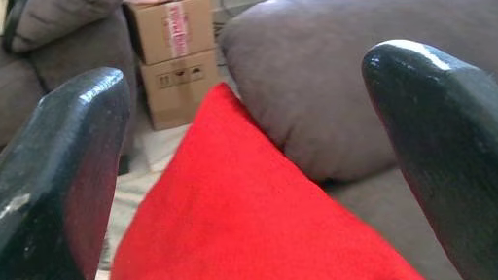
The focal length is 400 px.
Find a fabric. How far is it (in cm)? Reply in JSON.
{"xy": [232, 227], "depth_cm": 35.7}
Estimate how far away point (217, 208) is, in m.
0.385
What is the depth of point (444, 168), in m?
0.074
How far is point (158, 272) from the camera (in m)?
0.413
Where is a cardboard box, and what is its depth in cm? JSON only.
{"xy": [170, 30], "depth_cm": 112.9}
